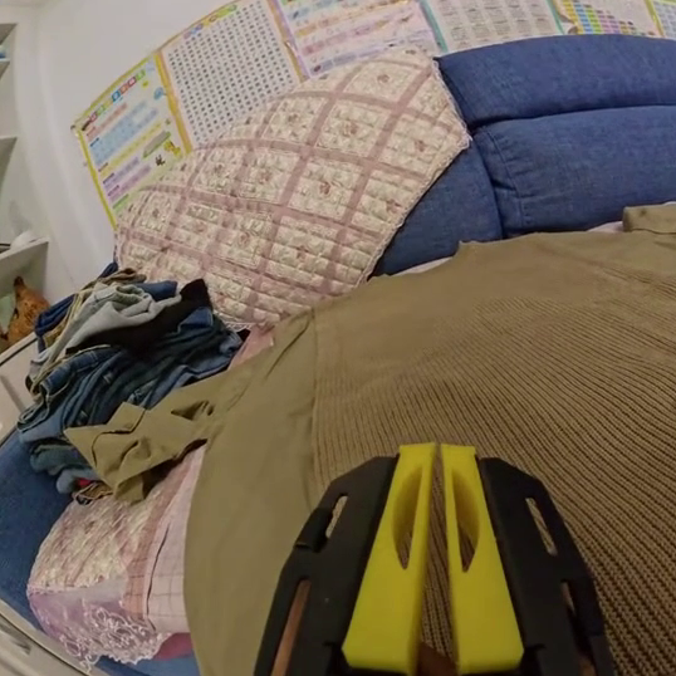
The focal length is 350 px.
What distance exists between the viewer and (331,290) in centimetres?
116.0

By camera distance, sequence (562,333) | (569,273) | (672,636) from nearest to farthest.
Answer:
1. (672,636)
2. (562,333)
3. (569,273)

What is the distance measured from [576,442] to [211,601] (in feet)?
1.24

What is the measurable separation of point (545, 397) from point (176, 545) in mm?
522

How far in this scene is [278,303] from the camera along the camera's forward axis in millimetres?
1193

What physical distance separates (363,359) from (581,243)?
2.164ft

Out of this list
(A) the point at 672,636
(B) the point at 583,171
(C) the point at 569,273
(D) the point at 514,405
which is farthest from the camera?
(B) the point at 583,171

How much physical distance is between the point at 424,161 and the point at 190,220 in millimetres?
822

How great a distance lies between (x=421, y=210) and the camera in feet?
3.49

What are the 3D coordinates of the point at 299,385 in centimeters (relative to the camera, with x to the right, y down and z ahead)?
(-6.7, 7.8, 62.2)

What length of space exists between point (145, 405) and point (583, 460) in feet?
3.04

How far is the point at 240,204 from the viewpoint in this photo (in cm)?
121.5

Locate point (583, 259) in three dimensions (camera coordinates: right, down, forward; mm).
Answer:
(518, -211, 667)

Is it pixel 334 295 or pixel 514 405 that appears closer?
pixel 514 405

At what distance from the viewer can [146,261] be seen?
1345 mm

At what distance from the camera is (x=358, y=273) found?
1130mm

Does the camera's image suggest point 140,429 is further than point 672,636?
Yes

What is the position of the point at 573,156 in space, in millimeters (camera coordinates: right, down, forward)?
(671, -636, 918)

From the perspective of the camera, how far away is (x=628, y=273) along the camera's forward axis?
527 mm

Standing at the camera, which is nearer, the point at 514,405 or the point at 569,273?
the point at 514,405

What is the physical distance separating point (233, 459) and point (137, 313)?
0.60 m

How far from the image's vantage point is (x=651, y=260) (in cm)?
53.2

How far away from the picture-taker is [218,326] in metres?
1.11
